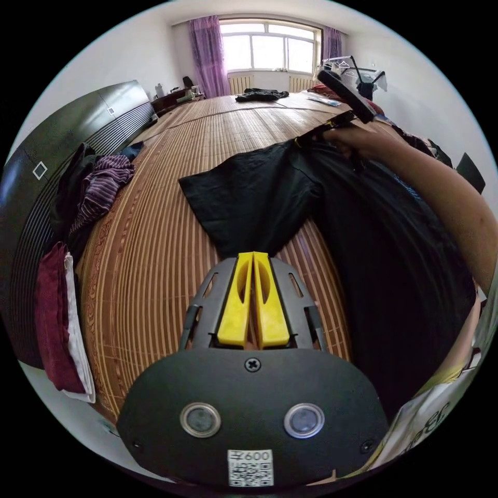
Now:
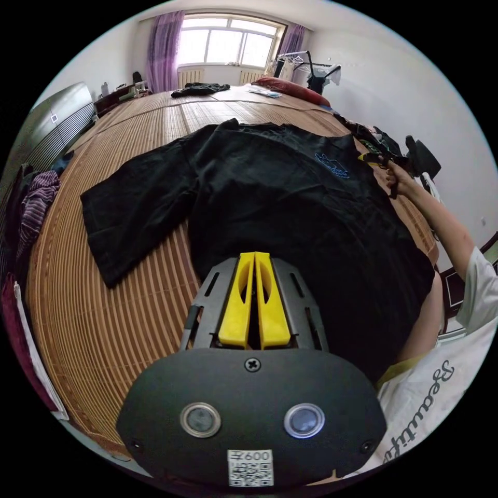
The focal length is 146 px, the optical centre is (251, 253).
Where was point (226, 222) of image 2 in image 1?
[347, 228]
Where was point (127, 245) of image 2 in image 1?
[254, 235]
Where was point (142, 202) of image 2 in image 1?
[264, 197]
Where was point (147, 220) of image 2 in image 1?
[274, 215]
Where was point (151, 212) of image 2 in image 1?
[278, 208]
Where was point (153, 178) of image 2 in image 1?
[268, 177]
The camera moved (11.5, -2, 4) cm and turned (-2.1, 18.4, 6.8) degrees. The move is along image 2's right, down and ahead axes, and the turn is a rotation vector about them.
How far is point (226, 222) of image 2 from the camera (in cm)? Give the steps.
In image 1: (347, 228)
Lens distortion: too large to triangulate
Depth ≈ 20.7 cm
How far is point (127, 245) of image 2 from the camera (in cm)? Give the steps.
In image 1: (254, 235)
Lens distortion: too large to triangulate
Depth ≈ 17.0 cm
